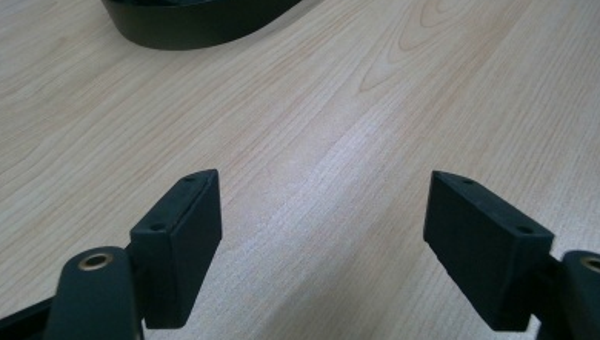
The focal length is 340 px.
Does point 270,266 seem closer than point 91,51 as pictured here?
Yes

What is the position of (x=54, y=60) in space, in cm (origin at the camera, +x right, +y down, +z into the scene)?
(-17.9, -8.0, 23.8)

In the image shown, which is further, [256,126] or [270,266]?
[256,126]

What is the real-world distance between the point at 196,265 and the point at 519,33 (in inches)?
9.31

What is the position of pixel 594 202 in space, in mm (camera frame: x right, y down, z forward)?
(124, 14, 143)

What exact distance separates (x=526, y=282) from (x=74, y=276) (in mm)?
88

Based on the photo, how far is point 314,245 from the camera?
0.141 metres

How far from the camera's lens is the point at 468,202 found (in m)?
0.081

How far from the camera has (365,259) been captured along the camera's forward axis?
0.447 feet

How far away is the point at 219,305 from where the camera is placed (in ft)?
0.425

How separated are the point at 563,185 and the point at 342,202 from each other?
0.098m

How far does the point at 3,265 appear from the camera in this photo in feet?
0.481

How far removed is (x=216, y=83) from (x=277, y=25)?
6.9 centimetres

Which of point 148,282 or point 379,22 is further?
point 379,22

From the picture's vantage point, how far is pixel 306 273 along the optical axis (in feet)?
0.442

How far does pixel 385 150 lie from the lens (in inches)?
6.60

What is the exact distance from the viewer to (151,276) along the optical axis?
0.068m

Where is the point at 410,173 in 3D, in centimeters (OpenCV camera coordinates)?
(5.2, 0.2, 15.9)

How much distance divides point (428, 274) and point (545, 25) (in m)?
0.189

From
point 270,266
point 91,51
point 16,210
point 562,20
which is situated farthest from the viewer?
point 91,51

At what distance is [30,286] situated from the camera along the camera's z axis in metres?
0.140

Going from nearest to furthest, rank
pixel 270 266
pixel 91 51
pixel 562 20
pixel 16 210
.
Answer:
pixel 270 266 < pixel 16 210 < pixel 562 20 < pixel 91 51

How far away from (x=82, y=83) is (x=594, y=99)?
303 millimetres
